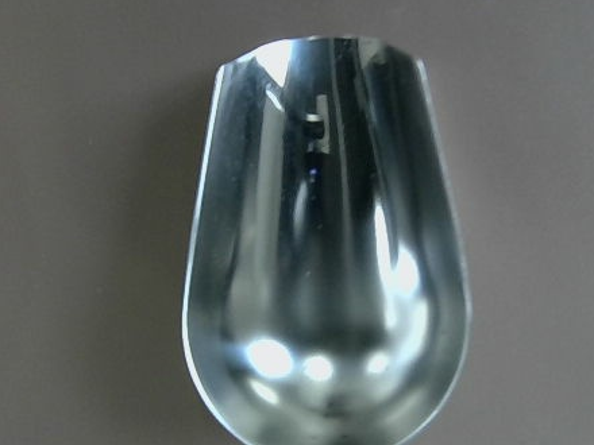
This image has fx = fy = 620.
How far away from the viewer does the spot at pixel (231, 169) sit, in centimeters? No need to be exact. Don't use digits.
twenty centimetres
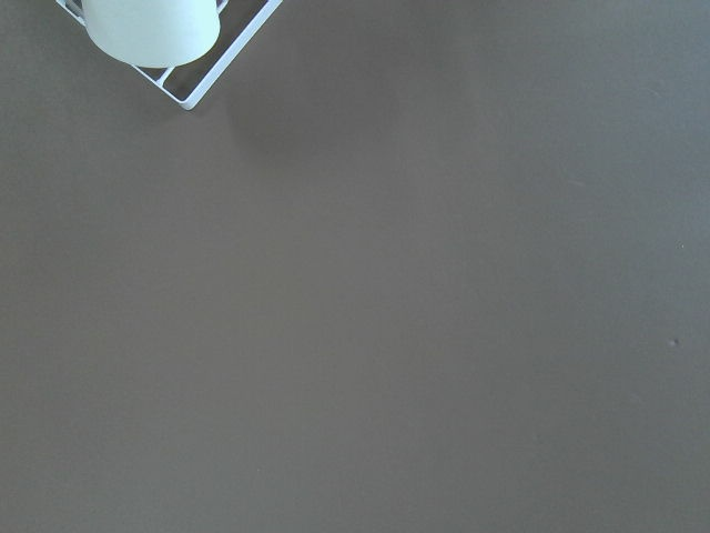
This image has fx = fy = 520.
How far away from the viewer does the spot at pixel (363, 409) sit, in centimeters? No need to be exact. Don't use digits.
thirty-seven centimetres
